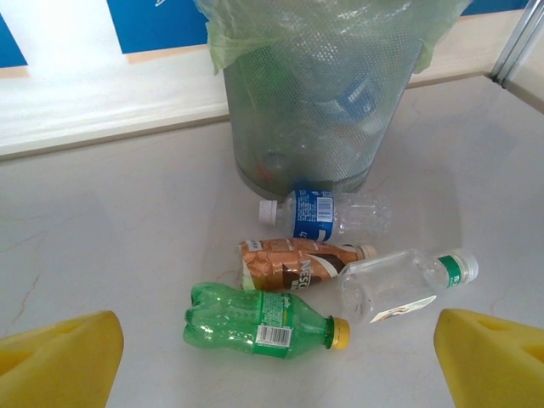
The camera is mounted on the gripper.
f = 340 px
Relative to the camera, the bin near 297,111 sits at a depth of 347mm.
Looking through the camera, the plastic bottles near 256,321 is about 303mm away.
Measured from the camera, pixel 499,22 is 690mm away.
In the comparison between pixel 483,372 and pixel 175,257, the closer to the camera is pixel 483,372.
How much farther pixel 349,167 is than pixel 333,390 from the camera: 101mm.
In the real scene, the plastic bottles near 256,321 and the bin near 297,111 are separated by 211mm, point to point.
